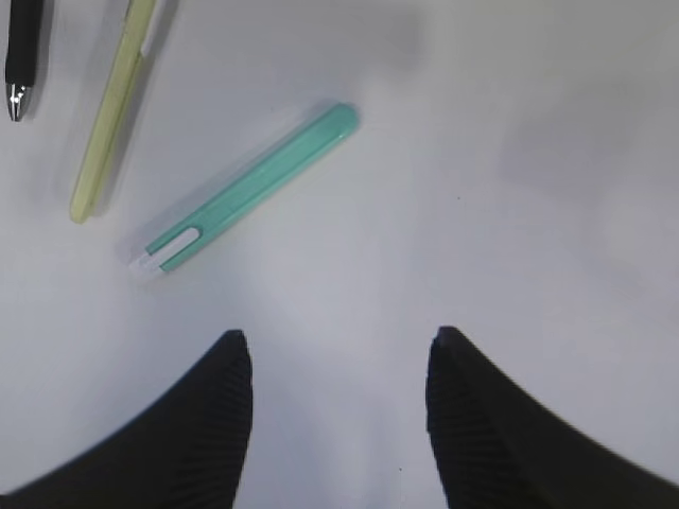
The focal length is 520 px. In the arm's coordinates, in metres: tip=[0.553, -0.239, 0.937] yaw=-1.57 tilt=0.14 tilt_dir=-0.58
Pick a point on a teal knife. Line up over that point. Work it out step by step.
Teal knife: pixel (249, 189)
Where the gripper would land: (308, 198)
Gap right in the image ~ -0.028 m
Gap up in the image ~ 0.007 m
Image right, in the arm's axes = (cos(yaw), sin(yaw)) = (cos(-1.57), sin(-1.57)) = (0.001, -1.000)
Image up, in the arm's axes = (-sin(yaw), cos(yaw)) = (1.000, 0.001)
Move = gap right * image right + gap up * image up = -0.028 * (0.001, -1.000) + 0.007 * (1.000, 0.001) = (0.007, 0.028) m
Goal = tip + move = (0.553, -0.239) + (0.007, 0.028) = (0.560, -0.211) m
Length of the move = sqrt(0.007**2 + 0.028**2) = 0.029 m
Lined up before the move (within 0.02 m)? 0.029 >= 0.02, so no
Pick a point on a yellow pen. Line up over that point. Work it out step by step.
Yellow pen: pixel (110, 110)
Where the gripper would land: (308, 198)
Gap right in the image ~ -0.086 m
Gap up in the image ~ 0.042 m
Image right, in the arm's axes = (cos(yaw), sin(yaw)) = (cos(-1.57), sin(-1.57)) = (0.001, -1.000)
Image up, in the arm's axes = (-sin(yaw), cos(yaw)) = (1.000, 0.001)
Move = gap right * image right + gap up * image up = -0.086 * (0.001, -1.000) + 0.042 * (1.000, 0.001) = (0.042, 0.086) m
Goal = tip + move = (0.553, -0.239) + (0.042, 0.086) = (0.595, -0.153) m
Length of the move = sqrt(0.042**2 + 0.086**2) = 0.096 m
Lined up before the move (within 0.02 m)? 0.096 >= 0.02, so no
